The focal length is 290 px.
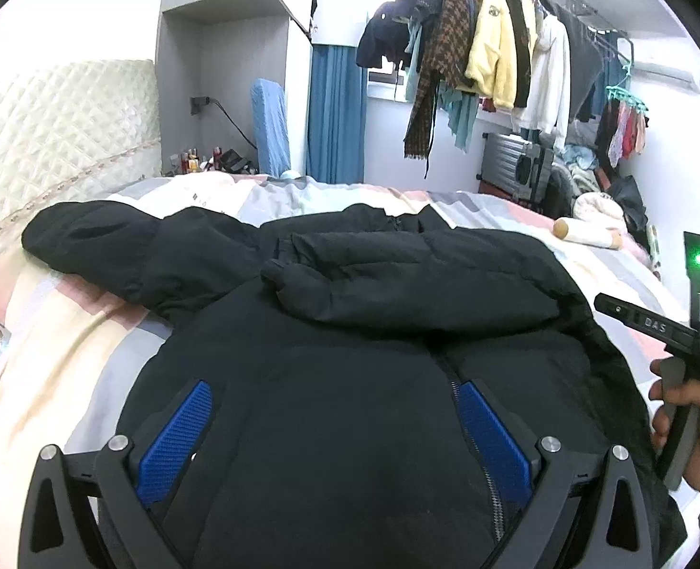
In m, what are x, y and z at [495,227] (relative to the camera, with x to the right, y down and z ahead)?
(0.375, -0.149, 0.678)

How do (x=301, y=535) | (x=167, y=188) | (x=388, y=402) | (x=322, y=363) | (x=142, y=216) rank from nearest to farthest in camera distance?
(x=301, y=535) < (x=388, y=402) < (x=322, y=363) < (x=142, y=216) < (x=167, y=188)

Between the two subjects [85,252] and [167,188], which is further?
[167,188]

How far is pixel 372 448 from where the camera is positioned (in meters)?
0.177

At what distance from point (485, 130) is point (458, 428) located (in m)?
2.363

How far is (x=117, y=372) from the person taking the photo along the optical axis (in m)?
0.230

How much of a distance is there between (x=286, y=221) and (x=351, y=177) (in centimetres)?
173.8

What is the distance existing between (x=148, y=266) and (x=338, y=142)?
186.3 cm

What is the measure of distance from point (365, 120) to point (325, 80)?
407 mm

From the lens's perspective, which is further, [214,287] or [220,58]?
[220,58]

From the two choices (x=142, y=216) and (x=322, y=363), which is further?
(x=142, y=216)

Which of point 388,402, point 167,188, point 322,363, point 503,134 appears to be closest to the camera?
point 388,402

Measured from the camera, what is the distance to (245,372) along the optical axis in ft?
0.771

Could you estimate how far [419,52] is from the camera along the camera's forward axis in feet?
3.760

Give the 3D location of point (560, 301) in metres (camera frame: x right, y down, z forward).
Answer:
(0.273, 0.019, 0.309)

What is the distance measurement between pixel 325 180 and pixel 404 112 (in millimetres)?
785

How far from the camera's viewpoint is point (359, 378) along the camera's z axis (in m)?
0.236

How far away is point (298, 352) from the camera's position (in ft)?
0.845

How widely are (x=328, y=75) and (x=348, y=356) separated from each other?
1.994 meters

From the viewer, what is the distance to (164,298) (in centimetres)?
29.8

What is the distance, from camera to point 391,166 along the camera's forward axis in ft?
6.883

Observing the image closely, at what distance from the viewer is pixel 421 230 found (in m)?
0.509

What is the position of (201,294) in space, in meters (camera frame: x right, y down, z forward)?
(-0.172, 0.011, 0.310)
